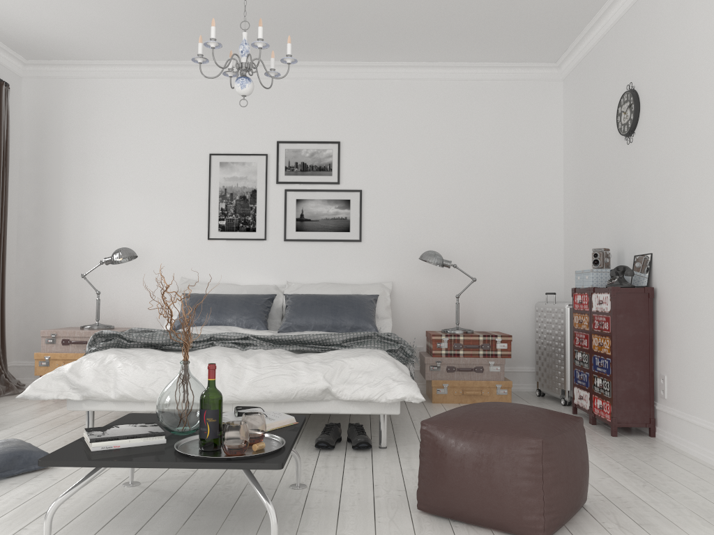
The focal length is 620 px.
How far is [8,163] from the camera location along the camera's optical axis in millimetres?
5455

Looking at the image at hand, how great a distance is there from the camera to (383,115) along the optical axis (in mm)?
5799

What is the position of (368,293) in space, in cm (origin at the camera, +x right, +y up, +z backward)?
(10, -23, -544)

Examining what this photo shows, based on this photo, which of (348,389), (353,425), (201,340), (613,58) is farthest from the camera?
(613,58)

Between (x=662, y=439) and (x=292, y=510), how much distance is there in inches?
97.2

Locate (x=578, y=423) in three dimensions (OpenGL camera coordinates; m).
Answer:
(0.90, -0.63, -2.52)

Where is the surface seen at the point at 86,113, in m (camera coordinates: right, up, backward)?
(-2.56, 1.46, -5.84)

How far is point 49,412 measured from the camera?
443cm

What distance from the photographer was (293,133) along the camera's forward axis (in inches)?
228

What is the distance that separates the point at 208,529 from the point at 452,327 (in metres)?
3.74

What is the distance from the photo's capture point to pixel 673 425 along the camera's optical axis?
3.66 metres

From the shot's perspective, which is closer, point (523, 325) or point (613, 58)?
point (613, 58)

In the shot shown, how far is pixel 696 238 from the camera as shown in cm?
344

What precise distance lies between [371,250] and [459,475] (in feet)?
11.7

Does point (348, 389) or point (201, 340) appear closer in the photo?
point (348, 389)

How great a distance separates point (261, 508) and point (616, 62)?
13.0 ft

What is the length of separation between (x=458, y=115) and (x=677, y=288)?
281 cm

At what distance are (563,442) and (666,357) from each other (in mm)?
1847

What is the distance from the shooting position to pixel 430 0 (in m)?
4.52

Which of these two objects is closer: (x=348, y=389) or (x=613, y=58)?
(x=348, y=389)

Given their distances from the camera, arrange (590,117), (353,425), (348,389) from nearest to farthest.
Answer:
(348,389)
(353,425)
(590,117)

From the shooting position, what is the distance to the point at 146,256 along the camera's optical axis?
5.77 m

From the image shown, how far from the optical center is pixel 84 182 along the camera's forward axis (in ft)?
19.0
